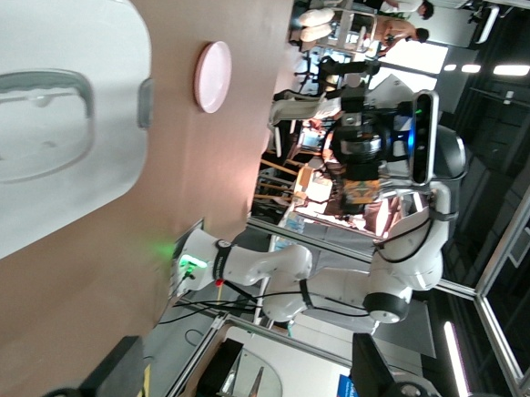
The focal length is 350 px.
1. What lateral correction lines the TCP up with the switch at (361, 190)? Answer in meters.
right 0.13m
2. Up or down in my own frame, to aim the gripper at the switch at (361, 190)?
up
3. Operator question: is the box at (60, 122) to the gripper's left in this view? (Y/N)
Y
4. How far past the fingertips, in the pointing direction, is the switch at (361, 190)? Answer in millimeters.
about 336mm
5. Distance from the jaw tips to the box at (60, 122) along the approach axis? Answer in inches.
about 8in
